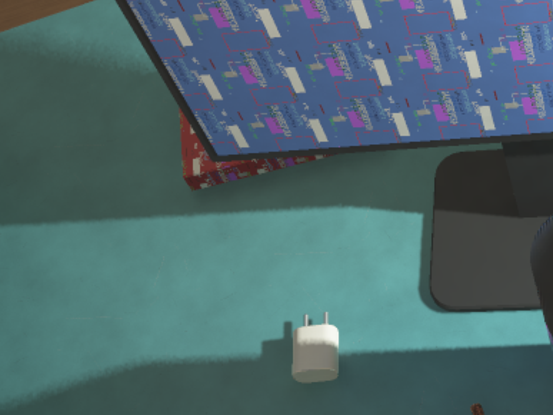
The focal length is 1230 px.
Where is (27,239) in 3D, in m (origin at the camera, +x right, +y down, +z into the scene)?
(-0.260, 0.033, 1.301)

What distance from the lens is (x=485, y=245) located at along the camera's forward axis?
44.38 inches

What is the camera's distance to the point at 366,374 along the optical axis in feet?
3.630

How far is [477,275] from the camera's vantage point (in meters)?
1.114

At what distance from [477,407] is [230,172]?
1.186ft

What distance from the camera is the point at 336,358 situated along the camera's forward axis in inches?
43.48

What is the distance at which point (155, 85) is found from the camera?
4.473 ft

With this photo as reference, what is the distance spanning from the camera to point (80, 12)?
4.786 ft

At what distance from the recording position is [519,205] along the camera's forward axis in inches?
43.81

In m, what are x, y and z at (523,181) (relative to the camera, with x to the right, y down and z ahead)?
(0.217, -0.023, 1.077)

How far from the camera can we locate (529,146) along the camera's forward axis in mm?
1031

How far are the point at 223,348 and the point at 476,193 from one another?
0.279 meters

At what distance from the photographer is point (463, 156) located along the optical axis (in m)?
1.184

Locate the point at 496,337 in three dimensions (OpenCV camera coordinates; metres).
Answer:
(0.194, 0.114, 1.088)
